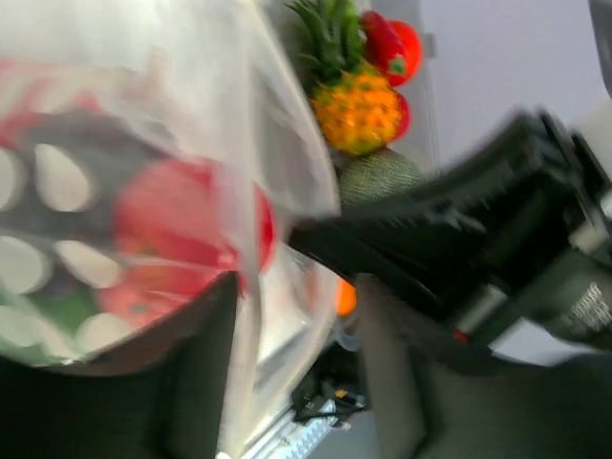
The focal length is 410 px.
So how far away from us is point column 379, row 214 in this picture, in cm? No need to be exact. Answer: 18
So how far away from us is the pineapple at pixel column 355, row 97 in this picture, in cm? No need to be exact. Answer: 46
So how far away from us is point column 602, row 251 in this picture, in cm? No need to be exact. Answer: 14
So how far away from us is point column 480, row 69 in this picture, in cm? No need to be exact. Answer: 63
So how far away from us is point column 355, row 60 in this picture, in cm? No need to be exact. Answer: 47
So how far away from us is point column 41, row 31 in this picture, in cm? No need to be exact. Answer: 30
